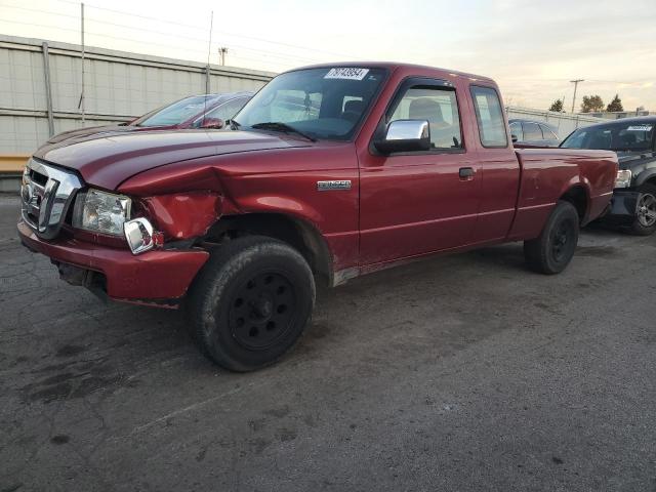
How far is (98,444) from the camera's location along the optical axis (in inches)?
92.2

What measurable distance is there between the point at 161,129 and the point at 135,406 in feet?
6.77

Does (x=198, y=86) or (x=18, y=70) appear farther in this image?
(x=198, y=86)

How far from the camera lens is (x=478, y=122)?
427 centimetres

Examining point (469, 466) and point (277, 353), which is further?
point (277, 353)

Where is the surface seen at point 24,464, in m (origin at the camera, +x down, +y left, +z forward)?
(0.94, 1.30, 2.18)

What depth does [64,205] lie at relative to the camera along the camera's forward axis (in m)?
2.68

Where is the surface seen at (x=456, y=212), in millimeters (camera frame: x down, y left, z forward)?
(-265, -1024, 4055)

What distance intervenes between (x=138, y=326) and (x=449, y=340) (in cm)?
219

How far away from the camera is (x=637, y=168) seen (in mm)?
7285

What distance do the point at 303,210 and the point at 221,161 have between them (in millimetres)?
595

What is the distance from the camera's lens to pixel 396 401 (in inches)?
110

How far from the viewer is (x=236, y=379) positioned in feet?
9.70

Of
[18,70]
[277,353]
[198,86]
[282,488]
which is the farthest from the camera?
[198,86]

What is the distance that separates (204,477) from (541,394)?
1.90 meters

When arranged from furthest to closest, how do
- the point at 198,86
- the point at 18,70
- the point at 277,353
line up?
the point at 198,86, the point at 18,70, the point at 277,353

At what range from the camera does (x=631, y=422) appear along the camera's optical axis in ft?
8.68

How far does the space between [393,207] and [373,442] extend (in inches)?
65.3

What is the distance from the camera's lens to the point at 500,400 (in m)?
2.83

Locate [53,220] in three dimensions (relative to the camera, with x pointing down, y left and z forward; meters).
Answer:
(-0.13, 1.46, 2.71)

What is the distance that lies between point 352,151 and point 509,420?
71.9 inches

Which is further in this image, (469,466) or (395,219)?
(395,219)

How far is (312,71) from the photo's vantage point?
4.07 metres
